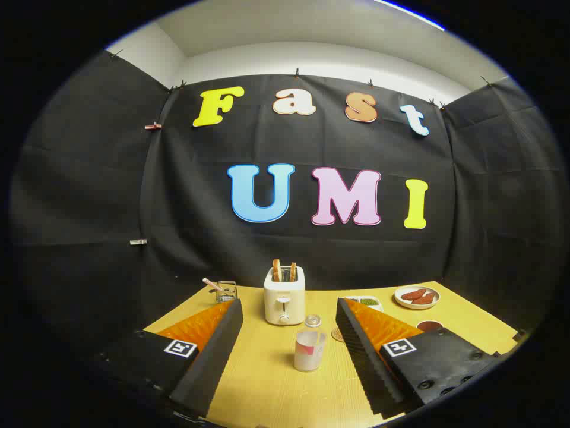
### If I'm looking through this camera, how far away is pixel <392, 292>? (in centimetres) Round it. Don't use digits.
Seventy-two centimetres.

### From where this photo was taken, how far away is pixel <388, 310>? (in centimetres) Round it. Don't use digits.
Fifty-six centimetres.

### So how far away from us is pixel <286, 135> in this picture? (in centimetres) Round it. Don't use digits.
Ninety-three centimetres.

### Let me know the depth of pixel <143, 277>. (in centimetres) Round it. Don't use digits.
Eighty-two centimetres.

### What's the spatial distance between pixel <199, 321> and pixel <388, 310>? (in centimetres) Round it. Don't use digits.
Seventy-two centimetres.

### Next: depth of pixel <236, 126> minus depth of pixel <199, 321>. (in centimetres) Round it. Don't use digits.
Eighty-two centimetres.

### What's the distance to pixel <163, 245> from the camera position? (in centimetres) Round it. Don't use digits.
Eighty-six centimetres.

